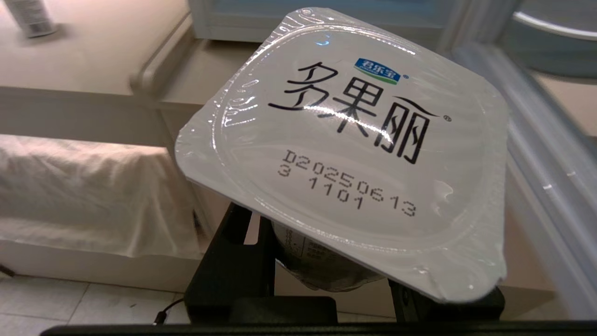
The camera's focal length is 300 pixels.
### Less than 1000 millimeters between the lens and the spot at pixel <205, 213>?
Yep.

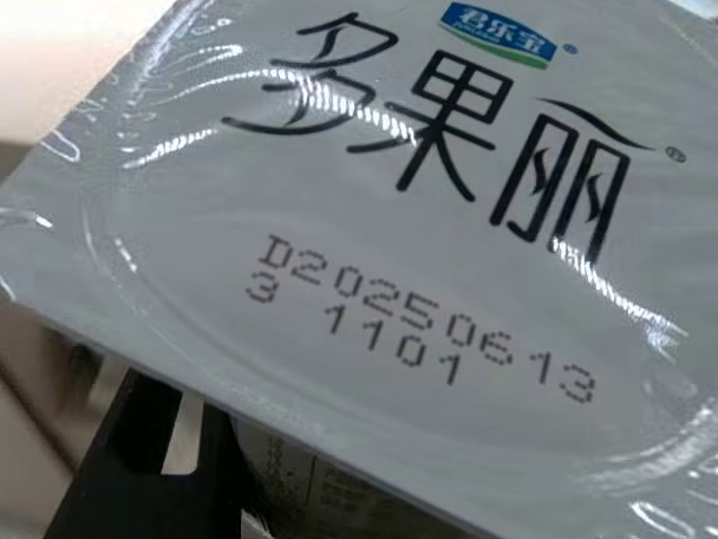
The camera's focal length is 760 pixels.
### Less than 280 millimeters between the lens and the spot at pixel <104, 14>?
Nope.

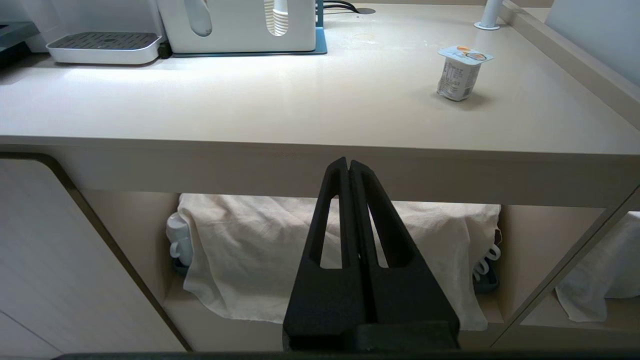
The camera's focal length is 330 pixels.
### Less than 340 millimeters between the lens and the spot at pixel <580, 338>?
Nope.

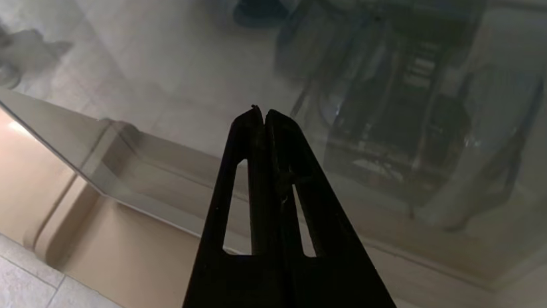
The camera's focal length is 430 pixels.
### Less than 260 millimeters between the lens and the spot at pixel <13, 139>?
Nope.

